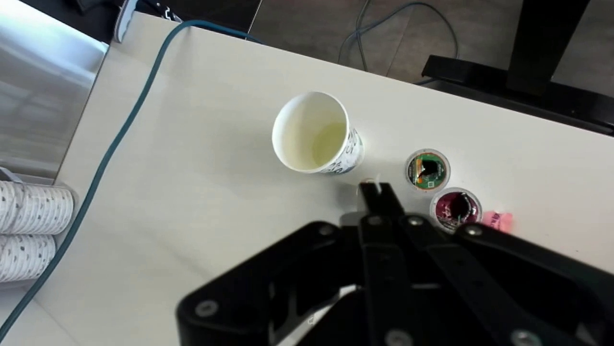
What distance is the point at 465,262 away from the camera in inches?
3.82

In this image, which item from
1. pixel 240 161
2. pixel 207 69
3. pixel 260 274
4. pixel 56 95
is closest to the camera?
pixel 260 274

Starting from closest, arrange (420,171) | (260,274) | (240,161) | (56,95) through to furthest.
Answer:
(260,274)
(420,171)
(240,161)
(56,95)

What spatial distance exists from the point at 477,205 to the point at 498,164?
7.0 centimetres

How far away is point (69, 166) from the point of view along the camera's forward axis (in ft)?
2.310

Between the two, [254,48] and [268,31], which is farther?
[268,31]

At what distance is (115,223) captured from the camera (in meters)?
0.631

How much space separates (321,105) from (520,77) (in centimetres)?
80.6

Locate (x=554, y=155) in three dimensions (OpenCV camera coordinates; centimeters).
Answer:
(26.0, -2.0, 37.5)

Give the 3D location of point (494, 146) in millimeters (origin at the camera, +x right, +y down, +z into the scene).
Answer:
(210, -32, 399)

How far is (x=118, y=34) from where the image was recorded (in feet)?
2.218

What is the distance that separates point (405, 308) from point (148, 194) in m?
0.607

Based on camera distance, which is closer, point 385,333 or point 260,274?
point 385,333

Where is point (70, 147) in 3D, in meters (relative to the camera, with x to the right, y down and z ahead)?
(-0.482, -0.054, 0.711)

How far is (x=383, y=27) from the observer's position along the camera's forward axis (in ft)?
4.598

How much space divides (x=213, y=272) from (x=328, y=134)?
0.890ft

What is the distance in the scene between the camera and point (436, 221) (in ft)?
1.215

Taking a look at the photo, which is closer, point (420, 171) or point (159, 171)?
point (420, 171)

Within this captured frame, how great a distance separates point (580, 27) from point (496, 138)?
3.523ft

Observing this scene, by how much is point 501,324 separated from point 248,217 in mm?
464

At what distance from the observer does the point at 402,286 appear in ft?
0.286

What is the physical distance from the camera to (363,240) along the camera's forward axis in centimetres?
11.4

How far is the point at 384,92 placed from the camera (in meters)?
0.459
